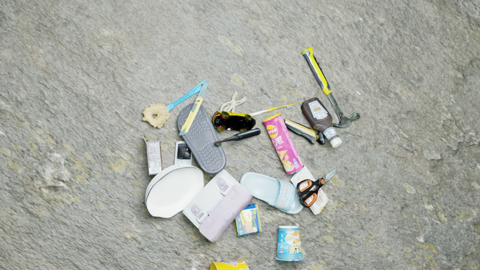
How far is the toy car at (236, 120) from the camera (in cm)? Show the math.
Edge pixels: (212, 121), (255, 122)
Physical size parallel to the image plane ≈ 15.1 cm
Size in the image = √((255 - 212)² + (122 - 121)²) = 43 px
Focal length ≈ 340 px
Distance from the camera = focal length × physical size / size in the image = 340 × 15.1 / 43 = 119.4 cm
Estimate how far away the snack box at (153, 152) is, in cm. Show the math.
Edge pixels: (143, 135), (149, 175)
Physical size parallel to the image plane ≈ 13.0 cm
Size in the image = √((149 - 143)² + (175 - 135)²) = 40 px
Distance from the camera = focal length × physical size / size in the image = 340 × 13.0 / 40 = 110.5 cm
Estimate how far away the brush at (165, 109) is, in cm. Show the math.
Edge pixels: (152, 126), (204, 79)
Physical size parallel to the image plane ≈ 23.5 cm
Size in the image = √((204 - 152)² + (126 - 79)²) = 70 px
Distance from the camera = focal length × physical size / size in the image = 340 × 23.5 / 70 = 114.1 cm
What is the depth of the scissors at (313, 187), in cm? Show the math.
Edge pixels: (334, 169), (305, 207)
Physical size parallel to the image plane ≈ 17.1 cm
Size in the image = √((334 - 305)² + (207 - 169)²) = 48 px
Distance from the camera = focal length × physical size / size in the image = 340 × 17.1 / 48 = 121.1 cm
